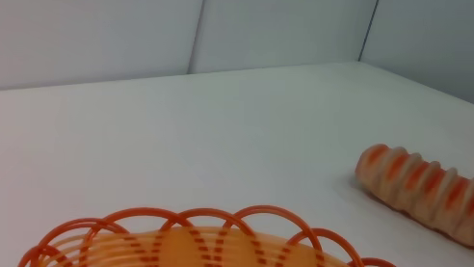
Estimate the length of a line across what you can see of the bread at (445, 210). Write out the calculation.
Physical span ≈ 4.6 cm
Edge pixels: (437, 231), (460, 175)
Span in pixels = √((460 − 437)² + (231 − 175)²) = 61 px
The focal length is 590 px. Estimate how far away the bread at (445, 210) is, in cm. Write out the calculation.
Depth = focal length × physical span / span in pixels = 590 × 4.6 / 61 = 44.5 cm
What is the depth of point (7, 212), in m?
0.33
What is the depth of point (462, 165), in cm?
59.4
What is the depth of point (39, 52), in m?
0.52
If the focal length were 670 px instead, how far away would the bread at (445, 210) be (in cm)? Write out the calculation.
Depth = focal length × physical span / span in pixels = 670 × 4.6 / 61 = 50.5 cm
